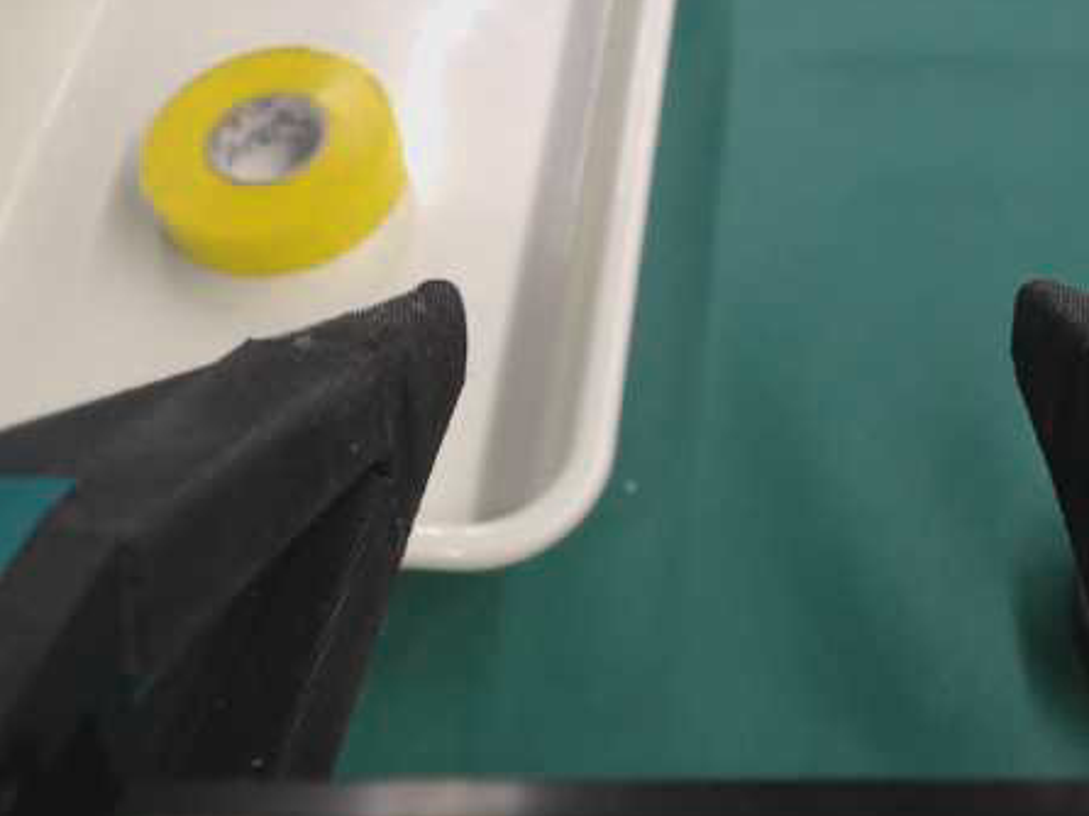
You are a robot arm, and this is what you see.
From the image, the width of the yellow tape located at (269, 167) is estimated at 0.07 metres.
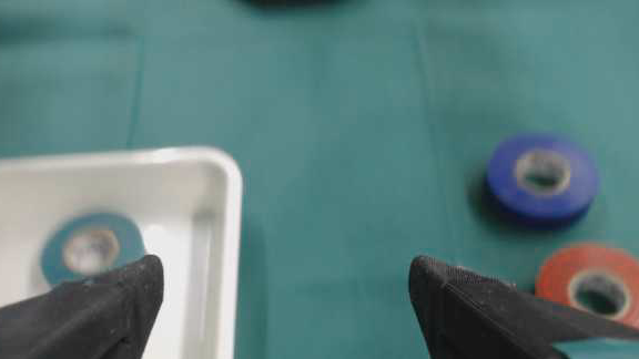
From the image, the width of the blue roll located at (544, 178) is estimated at 0.08 metres.
